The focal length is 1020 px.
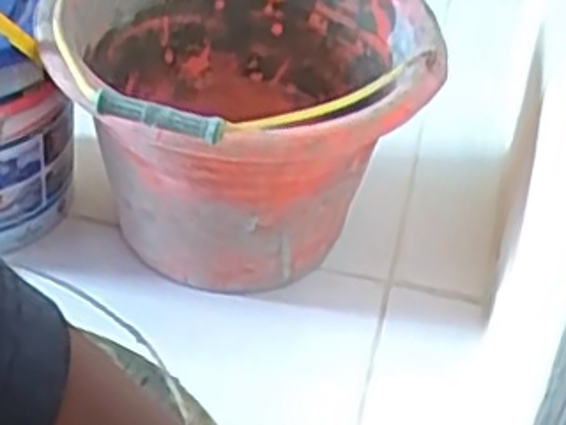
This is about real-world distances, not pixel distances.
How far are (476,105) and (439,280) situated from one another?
58.3 centimetres

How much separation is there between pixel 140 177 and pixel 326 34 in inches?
9.60

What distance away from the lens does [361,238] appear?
857 millimetres

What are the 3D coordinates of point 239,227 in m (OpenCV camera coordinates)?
(-0.031, 0.011, 0.730)

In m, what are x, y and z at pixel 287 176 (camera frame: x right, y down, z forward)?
(0.003, -0.024, 0.683)

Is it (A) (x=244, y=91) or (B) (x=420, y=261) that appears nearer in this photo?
(B) (x=420, y=261)

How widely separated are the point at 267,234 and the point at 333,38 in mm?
221

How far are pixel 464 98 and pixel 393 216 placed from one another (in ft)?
1.76

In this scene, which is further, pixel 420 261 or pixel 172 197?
pixel 420 261

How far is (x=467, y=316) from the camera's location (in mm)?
812

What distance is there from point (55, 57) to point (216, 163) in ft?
0.42

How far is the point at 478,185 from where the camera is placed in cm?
85.2

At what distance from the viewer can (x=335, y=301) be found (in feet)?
2.62

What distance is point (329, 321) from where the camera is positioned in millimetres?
799

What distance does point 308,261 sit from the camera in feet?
2.61

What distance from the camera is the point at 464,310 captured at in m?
0.81

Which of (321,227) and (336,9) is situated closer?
(321,227)

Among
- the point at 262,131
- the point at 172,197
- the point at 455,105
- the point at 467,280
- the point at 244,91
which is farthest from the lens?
the point at 455,105

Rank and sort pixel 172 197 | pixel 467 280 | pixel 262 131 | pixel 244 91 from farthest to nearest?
1. pixel 244 91
2. pixel 467 280
3. pixel 172 197
4. pixel 262 131

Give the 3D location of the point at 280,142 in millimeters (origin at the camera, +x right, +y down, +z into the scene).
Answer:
(-2, -43, 632)

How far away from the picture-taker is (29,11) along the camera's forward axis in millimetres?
764

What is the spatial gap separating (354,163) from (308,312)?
0.464 ft

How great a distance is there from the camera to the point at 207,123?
589 millimetres
